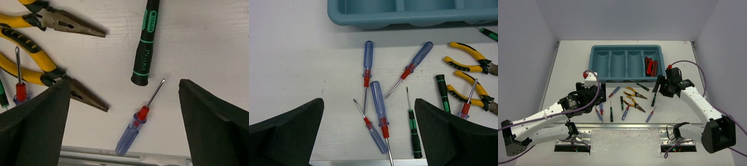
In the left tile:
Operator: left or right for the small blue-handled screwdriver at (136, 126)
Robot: Should be right.
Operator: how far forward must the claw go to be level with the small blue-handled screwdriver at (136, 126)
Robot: 1.3 inches or so.
